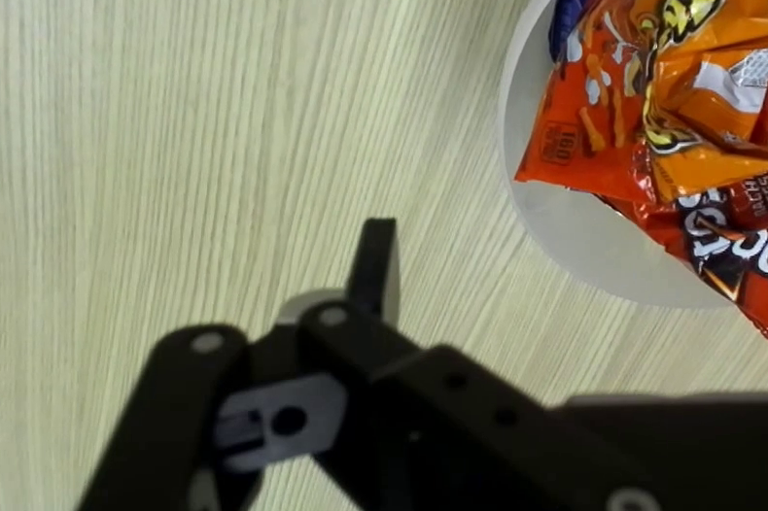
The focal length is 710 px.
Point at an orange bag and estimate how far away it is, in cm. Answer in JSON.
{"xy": [689, 30], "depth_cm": 24.9}
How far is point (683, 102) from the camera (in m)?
0.26
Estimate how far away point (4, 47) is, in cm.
34.9
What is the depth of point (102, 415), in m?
0.48
